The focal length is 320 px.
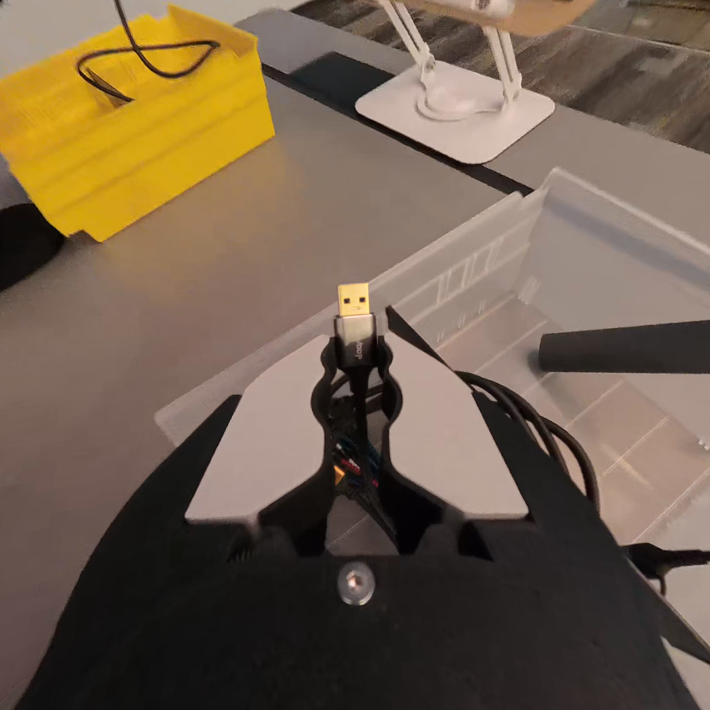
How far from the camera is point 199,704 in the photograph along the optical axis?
0.039 meters

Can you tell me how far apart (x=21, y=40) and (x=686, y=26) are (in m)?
3.706

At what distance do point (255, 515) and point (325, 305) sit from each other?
25.6 cm

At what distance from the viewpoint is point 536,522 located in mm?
62

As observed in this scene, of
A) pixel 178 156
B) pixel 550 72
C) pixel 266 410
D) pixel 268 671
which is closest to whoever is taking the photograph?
pixel 268 671

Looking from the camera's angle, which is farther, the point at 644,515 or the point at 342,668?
the point at 644,515

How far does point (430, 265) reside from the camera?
195 mm

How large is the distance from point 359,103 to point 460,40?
243.7 cm

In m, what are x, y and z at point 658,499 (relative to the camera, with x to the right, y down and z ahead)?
(0.192, 0.091, 0.201)

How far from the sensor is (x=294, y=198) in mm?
385

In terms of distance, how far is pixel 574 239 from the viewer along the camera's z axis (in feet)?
0.710

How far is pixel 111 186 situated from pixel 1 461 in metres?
0.285

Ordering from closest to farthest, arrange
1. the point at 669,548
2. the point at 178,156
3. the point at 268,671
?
the point at 268,671 → the point at 669,548 → the point at 178,156

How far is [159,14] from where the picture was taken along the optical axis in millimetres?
2097

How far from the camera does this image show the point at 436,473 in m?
0.071

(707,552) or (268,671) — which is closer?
(268,671)

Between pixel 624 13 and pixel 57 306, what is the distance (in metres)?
3.278

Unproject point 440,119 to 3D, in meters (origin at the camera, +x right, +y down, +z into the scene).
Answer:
(0.109, -0.300, 0.411)

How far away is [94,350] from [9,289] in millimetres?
163

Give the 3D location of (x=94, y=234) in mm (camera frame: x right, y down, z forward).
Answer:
(-297, -139, 378)

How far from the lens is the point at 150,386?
11.38 inches

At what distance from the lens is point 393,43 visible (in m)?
2.187

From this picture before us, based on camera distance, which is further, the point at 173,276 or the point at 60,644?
the point at 173,276
